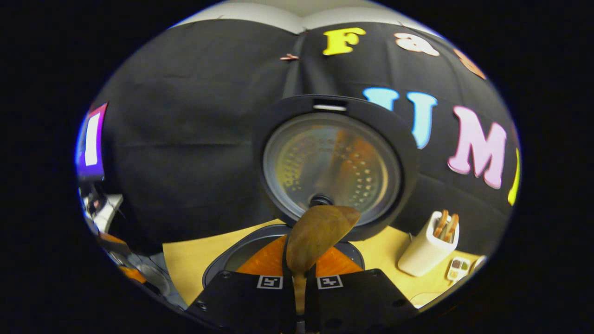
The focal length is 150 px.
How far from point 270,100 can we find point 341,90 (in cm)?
40.9

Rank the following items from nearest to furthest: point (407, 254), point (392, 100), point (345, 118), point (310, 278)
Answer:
point (310, 278)
point (345, 118)
point (407, 254)
point (392, 100)

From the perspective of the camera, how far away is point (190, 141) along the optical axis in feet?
2.14

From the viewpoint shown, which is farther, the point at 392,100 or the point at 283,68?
the point at 283,68

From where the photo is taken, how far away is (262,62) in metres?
0.68

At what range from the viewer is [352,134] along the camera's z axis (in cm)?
16.0

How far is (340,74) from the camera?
0.56 metres

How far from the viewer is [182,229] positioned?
711 mm

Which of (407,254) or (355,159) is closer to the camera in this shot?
(355,159)

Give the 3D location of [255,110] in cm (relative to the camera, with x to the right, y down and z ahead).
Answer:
(-26.5, -42.8, 83.8)

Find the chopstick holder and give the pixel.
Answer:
(427, 247)

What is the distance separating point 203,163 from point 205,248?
1.853 ft

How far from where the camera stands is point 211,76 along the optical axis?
1.846ft

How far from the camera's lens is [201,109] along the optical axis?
2.030 ft

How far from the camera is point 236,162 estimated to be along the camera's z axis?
0.88 m

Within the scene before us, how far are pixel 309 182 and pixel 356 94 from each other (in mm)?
586

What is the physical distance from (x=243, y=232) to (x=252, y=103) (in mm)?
804

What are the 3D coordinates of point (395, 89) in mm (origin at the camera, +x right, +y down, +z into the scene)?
(428, -405, 449)
